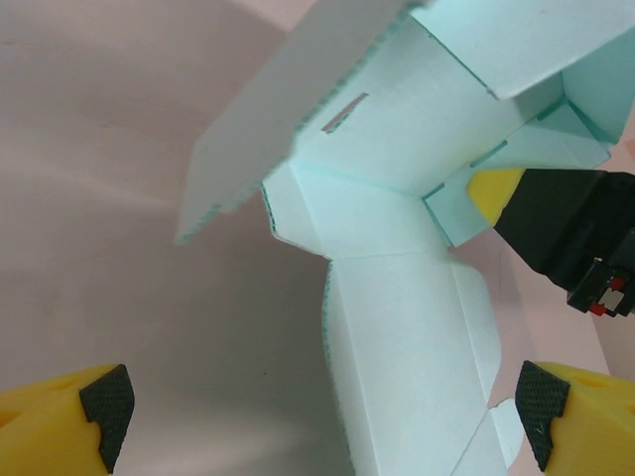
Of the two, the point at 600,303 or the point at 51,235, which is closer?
the point at 51,235

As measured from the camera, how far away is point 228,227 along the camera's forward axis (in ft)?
0.631

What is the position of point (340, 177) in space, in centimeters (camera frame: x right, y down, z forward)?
(1.0, -2.6, 16.8)

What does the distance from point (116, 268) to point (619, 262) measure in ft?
0.691

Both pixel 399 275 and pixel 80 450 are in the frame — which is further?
pixel 399 275

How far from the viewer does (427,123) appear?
168 millimetres

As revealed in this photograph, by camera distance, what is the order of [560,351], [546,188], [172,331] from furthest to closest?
[560,351] → [546,188] → [172,331]

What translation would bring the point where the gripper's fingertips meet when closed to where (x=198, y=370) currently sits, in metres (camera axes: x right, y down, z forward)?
(-0.051, 0.020, 0.067)

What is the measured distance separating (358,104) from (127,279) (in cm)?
11.0

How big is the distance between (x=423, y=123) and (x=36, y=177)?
15.2cm

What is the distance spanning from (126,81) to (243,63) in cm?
8.0

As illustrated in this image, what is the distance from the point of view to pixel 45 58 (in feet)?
0.514

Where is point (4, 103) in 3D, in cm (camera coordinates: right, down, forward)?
(-11.5, -4.9, 14.1)

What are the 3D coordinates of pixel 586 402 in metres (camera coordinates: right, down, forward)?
(0.049, 0.030, 0.070)

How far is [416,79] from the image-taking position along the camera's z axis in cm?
13.8

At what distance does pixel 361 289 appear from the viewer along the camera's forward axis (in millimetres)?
151

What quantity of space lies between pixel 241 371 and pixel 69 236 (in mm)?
88

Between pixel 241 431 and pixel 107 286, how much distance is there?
0.267 feet

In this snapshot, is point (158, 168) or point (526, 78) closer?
point (526, 78)

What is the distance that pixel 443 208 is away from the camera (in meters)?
0.242

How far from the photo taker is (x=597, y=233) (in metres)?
0.195

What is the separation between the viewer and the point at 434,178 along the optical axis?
22.7 centimetres

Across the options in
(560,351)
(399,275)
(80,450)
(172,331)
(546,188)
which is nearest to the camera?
(80,450)

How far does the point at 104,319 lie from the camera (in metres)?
0.142

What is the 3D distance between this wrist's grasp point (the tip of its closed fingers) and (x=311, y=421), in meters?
0.111

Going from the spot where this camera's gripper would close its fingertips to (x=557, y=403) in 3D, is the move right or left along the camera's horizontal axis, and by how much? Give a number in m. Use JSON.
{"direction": "right", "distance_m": 0.048}

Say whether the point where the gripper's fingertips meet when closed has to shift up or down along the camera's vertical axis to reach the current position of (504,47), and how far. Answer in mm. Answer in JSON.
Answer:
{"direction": "up", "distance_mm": 78}
